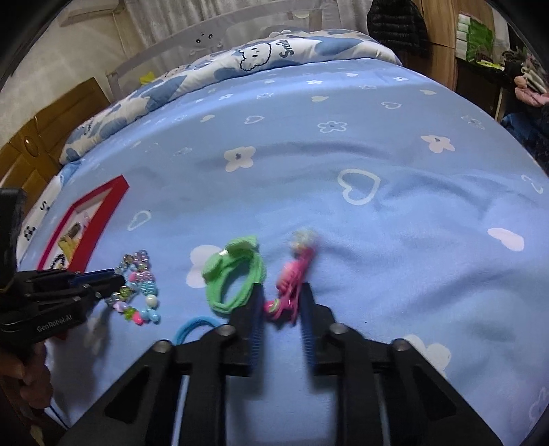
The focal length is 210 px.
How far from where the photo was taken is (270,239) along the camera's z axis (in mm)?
152

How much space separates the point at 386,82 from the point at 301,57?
0.522 m

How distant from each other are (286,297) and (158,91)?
1.121 meters

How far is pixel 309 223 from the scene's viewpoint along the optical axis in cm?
15.4

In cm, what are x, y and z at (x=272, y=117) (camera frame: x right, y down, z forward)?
(-1.1, -20.1, 32.0)

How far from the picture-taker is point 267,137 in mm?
271

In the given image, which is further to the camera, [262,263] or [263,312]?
[262,263]

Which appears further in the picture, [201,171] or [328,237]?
[201,171]

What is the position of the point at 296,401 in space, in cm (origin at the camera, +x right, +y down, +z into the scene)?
(0.9, 8.2, 8.0)

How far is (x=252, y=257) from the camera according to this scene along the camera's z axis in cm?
13.3

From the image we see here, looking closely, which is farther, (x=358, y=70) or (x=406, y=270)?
(x=358, y=70)

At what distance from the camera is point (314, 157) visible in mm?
212

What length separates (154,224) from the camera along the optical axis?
0.674 feet

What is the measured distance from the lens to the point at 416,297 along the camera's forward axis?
94 millimetres

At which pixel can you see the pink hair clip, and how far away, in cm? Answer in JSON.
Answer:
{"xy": [292, 275], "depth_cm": 11.8}

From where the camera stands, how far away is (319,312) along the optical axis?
0.092m

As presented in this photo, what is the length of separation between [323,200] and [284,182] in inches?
1.86

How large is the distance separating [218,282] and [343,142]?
7.95 inches

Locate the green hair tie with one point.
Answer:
(237, 275)
